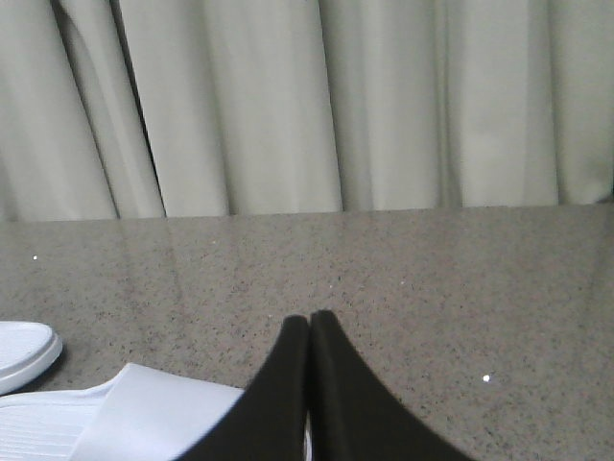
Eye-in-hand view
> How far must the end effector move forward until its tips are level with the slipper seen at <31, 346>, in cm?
The slipper seen at <31, 346> is 23.1 cm ahead.
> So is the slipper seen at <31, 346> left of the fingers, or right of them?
Left, judging by the image.
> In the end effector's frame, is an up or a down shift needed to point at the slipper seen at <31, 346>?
Move down.
